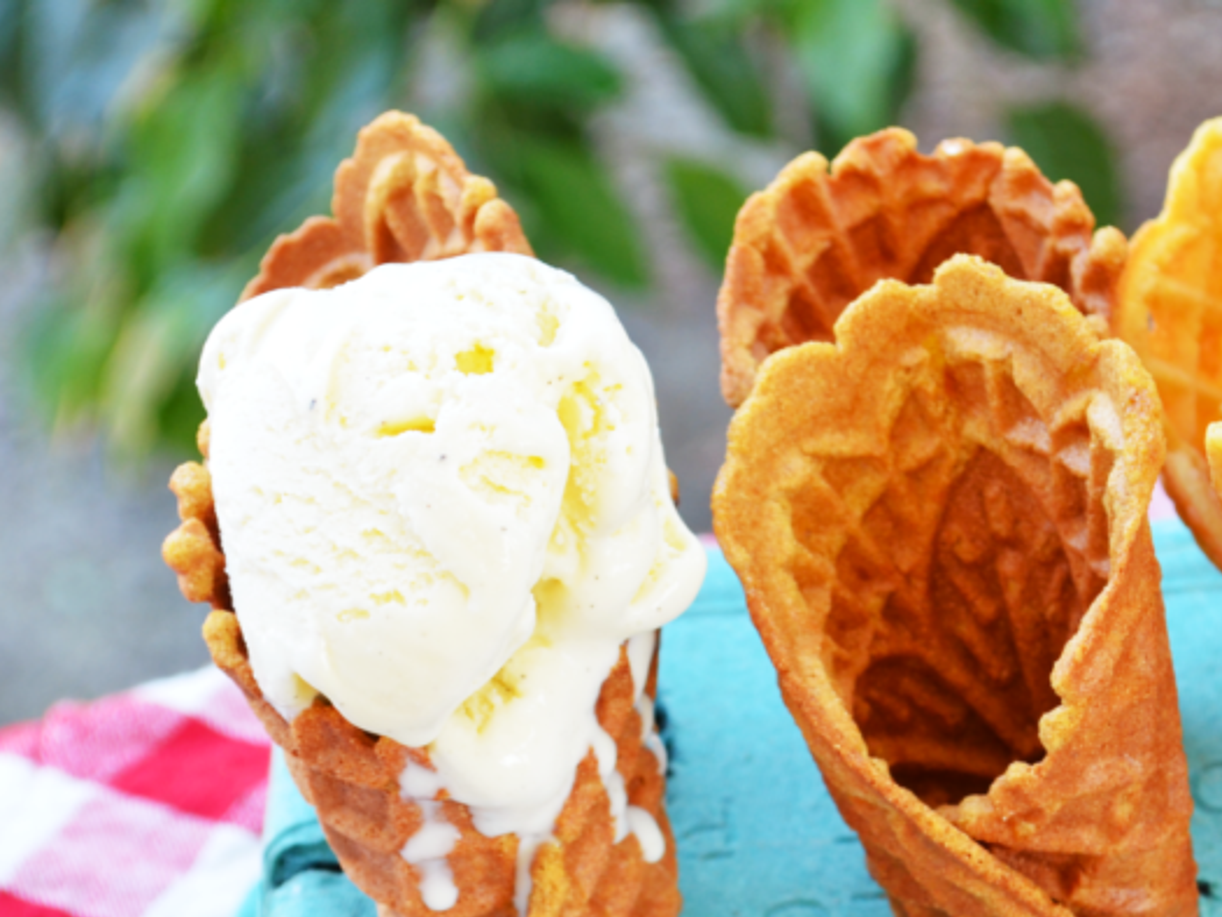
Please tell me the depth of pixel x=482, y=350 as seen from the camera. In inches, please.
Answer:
Somewhere near 16.1 inches.
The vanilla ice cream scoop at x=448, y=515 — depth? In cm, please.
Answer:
About 39.8 centimeters from the camera.
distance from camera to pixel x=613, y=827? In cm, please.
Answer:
Roughly 44.6 centimeters from the viewpoint.
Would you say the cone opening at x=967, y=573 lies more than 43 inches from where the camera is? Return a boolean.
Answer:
false
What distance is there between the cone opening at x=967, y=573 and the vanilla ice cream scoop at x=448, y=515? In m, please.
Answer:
Estimated: 0.086 meters.
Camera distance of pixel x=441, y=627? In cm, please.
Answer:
It's 40.2 centimeters away.
